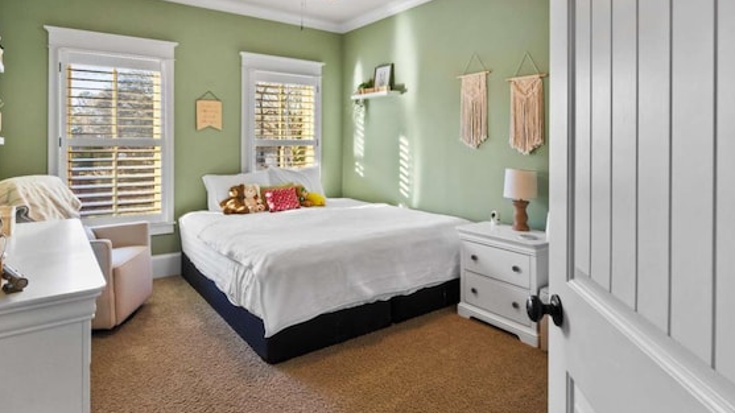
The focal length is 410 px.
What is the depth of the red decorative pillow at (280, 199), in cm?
409.0
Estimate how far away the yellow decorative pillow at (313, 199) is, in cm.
428.9
